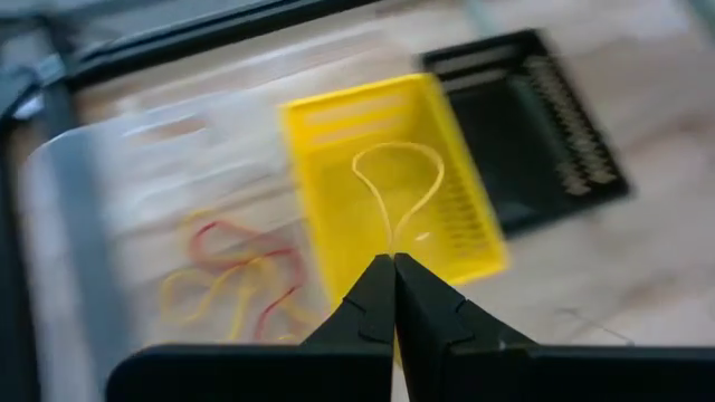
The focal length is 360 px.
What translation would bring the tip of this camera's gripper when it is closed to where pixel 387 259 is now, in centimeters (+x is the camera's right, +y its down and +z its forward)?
(-0.3, -0.4, -0.9)

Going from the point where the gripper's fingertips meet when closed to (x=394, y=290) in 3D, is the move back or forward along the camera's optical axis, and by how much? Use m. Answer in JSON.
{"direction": "back", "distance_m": 0.029}

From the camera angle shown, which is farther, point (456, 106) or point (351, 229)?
point (456, 106)

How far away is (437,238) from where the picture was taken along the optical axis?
0.283 meters

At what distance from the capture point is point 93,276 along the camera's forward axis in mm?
262

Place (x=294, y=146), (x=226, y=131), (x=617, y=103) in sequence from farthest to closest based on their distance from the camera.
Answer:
1. (x=617, y=103)
2. (x=226, y=131)
3. (x=294, y=146)

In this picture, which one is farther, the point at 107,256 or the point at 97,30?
the point at 97,30

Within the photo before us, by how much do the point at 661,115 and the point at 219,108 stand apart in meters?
0.412

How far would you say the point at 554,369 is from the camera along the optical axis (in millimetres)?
35

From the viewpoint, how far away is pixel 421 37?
35.1cm

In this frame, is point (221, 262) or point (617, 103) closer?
point (221, 262)

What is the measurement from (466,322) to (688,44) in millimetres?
485

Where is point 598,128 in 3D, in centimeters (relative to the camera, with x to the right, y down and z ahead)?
(17.5, -5.5, 26.3)

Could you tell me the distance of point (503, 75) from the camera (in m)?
0.325

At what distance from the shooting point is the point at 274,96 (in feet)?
1.047

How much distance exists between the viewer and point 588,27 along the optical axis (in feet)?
1.219

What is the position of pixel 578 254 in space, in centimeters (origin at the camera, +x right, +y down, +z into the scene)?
(17.7, 4.0, 29.2)

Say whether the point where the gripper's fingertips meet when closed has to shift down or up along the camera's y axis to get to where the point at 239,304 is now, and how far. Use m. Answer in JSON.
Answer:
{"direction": "down", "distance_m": 0.054}

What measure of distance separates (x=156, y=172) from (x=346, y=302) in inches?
10.80

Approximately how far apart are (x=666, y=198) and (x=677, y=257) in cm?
5.3

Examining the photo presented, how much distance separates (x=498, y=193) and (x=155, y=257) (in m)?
0.274

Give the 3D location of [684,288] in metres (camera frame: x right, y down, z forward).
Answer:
(0.262, 0.068, 0.289)

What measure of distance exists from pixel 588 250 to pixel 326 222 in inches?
8.44

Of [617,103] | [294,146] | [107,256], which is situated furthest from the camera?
[617,103]

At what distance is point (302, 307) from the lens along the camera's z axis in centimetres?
26.4

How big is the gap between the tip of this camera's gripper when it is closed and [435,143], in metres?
0.182

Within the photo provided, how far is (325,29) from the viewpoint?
0.346 meters
